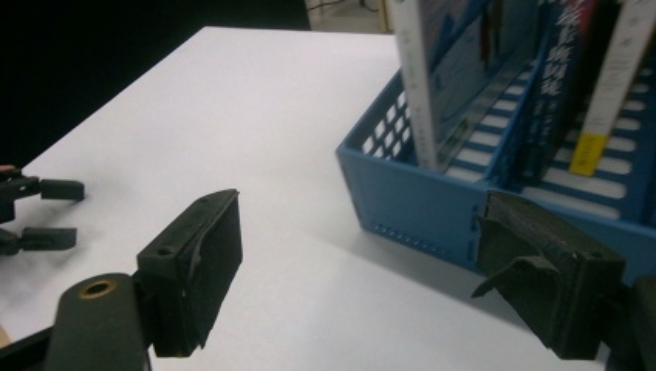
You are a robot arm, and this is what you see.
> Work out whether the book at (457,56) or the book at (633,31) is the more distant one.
book at (457,56)
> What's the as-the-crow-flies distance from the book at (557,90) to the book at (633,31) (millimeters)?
39
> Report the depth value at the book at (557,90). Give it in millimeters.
184
